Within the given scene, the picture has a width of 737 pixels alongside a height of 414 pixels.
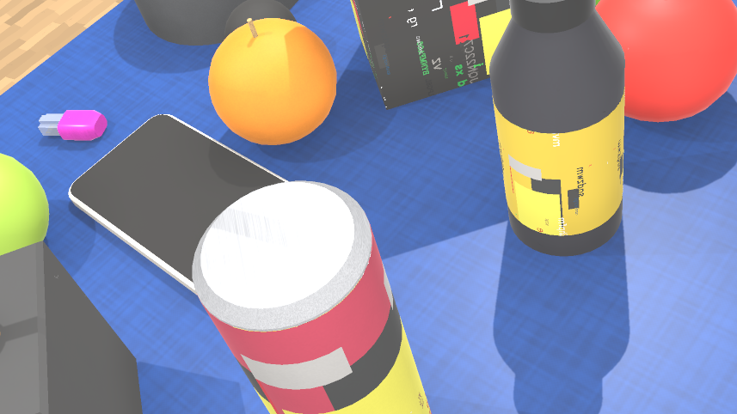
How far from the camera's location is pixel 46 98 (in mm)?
542

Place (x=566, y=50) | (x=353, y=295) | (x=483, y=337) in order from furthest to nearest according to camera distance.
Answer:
(x=483, y=337) > (x=566, y=50) > (x=353, y=295)

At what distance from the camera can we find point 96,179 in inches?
18.53

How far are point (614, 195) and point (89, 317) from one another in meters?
0.222

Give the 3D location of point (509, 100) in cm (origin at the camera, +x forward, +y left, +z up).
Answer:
(32.8, -5.3, 4.0)

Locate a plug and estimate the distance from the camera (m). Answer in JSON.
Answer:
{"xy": [74, 124], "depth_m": 0.498}

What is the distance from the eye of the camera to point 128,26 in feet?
1.885

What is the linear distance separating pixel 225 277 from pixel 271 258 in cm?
1.4

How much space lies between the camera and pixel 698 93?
1.270ft

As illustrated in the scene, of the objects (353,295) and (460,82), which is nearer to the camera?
(353,295)

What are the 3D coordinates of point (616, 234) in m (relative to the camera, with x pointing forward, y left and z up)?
(0.388, -0.110, -0.012)

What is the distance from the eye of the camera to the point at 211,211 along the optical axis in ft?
1.433

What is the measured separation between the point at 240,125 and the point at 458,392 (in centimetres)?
17.7

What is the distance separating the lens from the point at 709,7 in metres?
0.380

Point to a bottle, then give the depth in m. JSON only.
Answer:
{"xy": [560, 122], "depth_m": 0.324}

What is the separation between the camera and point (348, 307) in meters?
0.238

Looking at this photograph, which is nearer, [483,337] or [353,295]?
[353,295]

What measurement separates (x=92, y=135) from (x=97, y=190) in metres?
0.049

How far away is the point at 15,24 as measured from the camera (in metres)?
1.794
